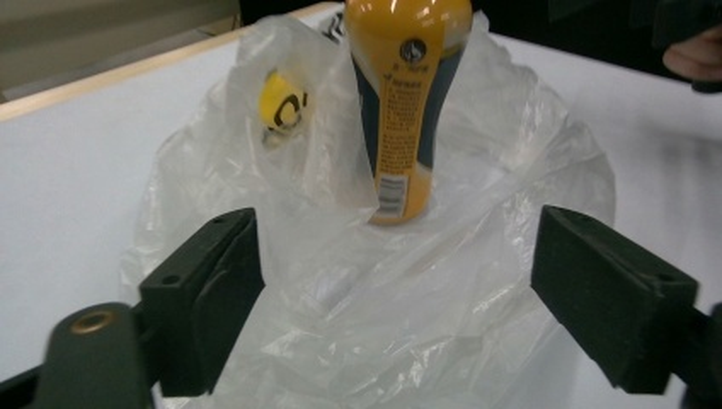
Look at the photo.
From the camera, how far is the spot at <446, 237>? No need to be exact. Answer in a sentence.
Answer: Seen from the camera, the spot at <446, 237> lies at a depth of 23 centimeters.
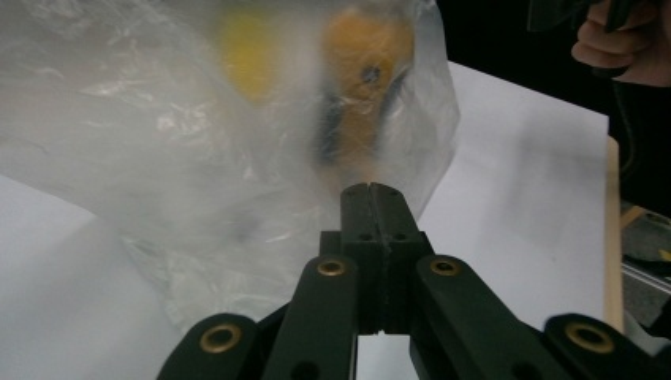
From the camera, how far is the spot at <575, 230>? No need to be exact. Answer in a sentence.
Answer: Seen from the camera, the spot at <575, 230> lies at a depth of 30 centimeters.
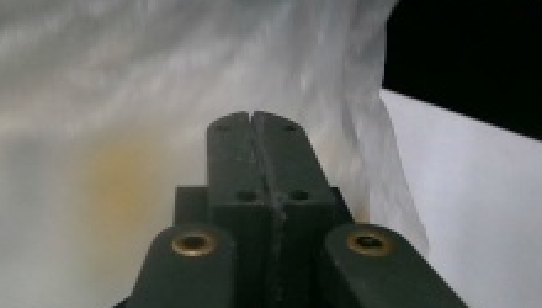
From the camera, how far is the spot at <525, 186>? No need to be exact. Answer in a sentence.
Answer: Seen from the camera, the spot at <525, 186> lies at a depth of 51 centimeters.
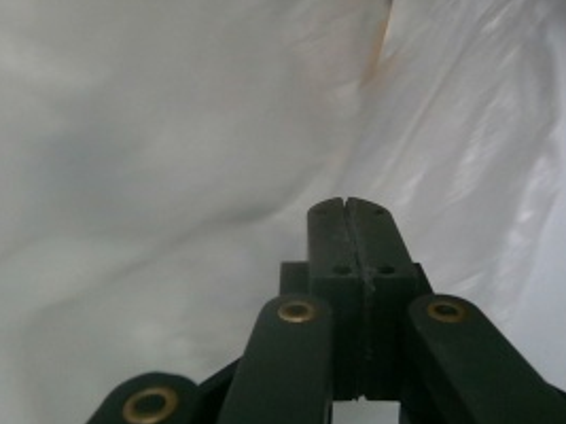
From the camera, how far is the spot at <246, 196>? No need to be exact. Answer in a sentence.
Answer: Seen from the camera, the spot at <246, 196> lies at a depth of 18 centimeters.
